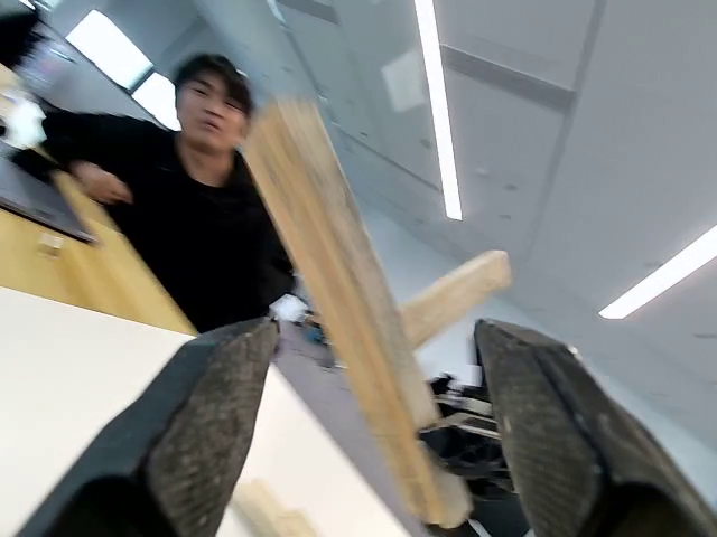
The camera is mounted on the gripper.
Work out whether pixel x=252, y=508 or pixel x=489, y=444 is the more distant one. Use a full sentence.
Of pixel x=252, y=508 and pixel x=489, y=444, the more distant from the viewpoint is pixel x=252, y=508.
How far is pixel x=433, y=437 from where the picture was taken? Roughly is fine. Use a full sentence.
In this image, the depth of pixel x=433, y=437 is roughly 17 centimetres.
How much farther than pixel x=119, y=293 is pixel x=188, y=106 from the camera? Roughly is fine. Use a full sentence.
Measured from the camera, pixel x=188, y=106 sits behind pixel x=119, y=293 by 29 centimetres.
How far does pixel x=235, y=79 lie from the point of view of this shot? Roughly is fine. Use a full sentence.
The camera depth at pixel x=235, y=79 is 86 centimetres.
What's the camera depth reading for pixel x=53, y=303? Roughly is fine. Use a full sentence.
Pixel x=53, y=303 is at a depth of 40 centimetres.
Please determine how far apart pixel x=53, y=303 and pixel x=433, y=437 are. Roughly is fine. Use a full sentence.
Measured in 3D, the distance from pixel x=53, y=303 to pixel x=433, y=437 is 46 centimetres.
